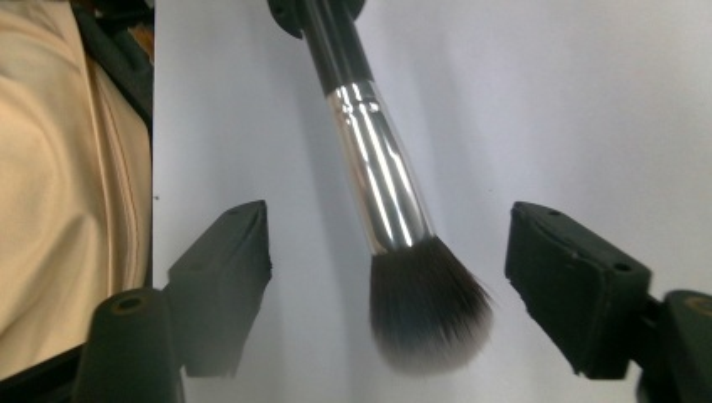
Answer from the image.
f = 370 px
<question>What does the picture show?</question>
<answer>A soft, dark-bristled brush with a silver ferrule sits between two dark gripper fingers above a plain pale surface.</answer>
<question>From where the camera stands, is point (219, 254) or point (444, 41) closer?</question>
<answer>point (219, 254)</answer>
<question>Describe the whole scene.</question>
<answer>A brush with dark bristles, a shiny silver ferrule and a black handle is over a pale, flat surface. Dark gripper fingers reach in from both lower sides. Smooth beige fabric fills the left edge.</answer>
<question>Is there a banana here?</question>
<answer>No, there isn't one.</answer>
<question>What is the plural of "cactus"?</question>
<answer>Cacti or cactuses.</answer>
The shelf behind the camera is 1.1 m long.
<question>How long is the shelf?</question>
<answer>The shelf is 1.1 m long.</answer>
